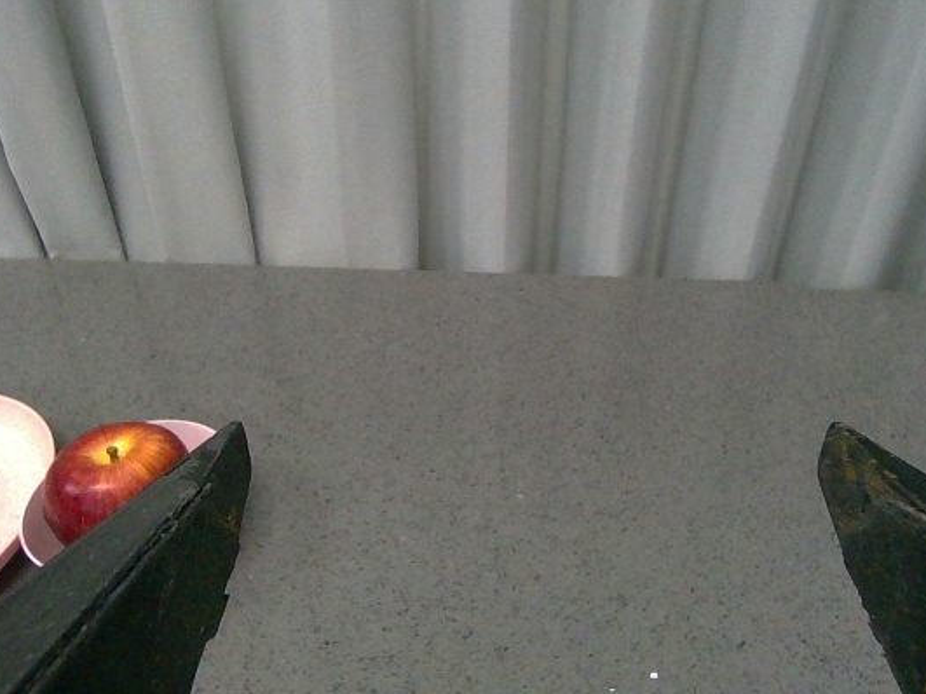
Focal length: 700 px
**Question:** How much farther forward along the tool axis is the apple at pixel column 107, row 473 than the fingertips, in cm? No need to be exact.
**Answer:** Approximately 20 centimetres.

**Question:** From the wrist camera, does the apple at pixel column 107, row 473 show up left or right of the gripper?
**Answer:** Left.

